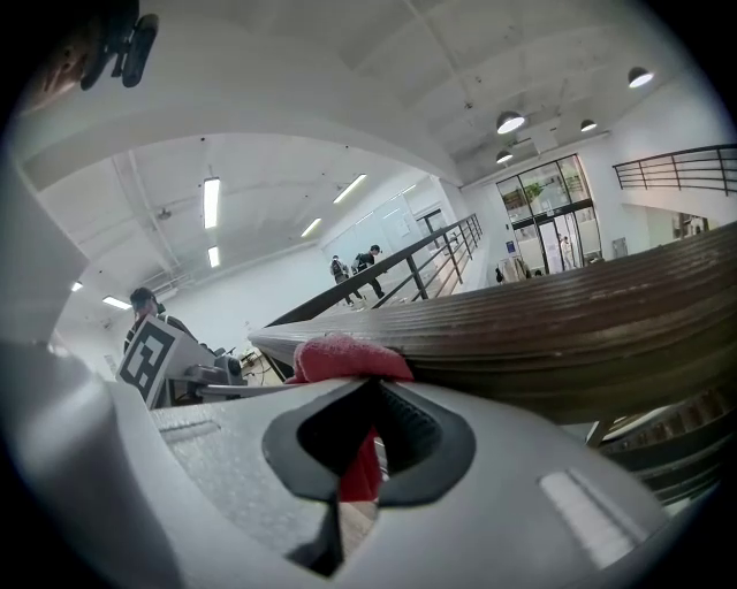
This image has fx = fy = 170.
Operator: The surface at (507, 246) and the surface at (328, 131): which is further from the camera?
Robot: surface at (507, 246)
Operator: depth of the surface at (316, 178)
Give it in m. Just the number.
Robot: 3.99
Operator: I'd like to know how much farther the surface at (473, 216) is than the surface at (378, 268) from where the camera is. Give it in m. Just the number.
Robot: 4.42
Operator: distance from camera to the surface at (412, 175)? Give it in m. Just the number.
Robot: 4.07
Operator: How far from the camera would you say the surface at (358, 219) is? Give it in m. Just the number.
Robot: 5.43
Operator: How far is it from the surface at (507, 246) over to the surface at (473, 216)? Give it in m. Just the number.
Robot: 1.80
